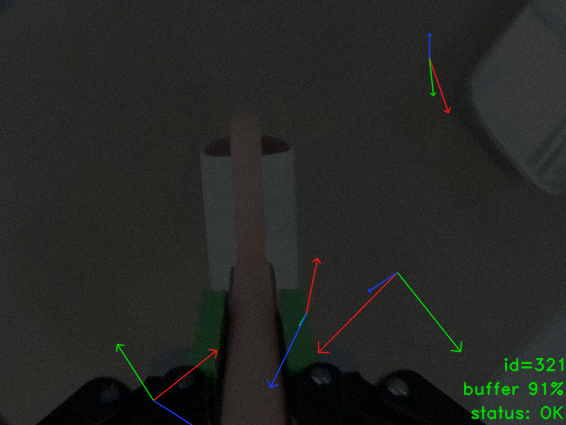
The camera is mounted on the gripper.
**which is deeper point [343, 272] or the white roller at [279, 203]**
point [343, 272]

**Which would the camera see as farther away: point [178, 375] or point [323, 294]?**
point [323, 294]

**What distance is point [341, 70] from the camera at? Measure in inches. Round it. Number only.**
15

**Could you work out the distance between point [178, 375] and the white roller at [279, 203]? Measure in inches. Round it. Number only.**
4

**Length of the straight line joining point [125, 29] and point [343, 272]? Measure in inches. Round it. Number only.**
11

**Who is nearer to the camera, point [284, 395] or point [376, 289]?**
point [284, 395]

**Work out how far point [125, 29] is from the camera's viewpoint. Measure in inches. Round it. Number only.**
15

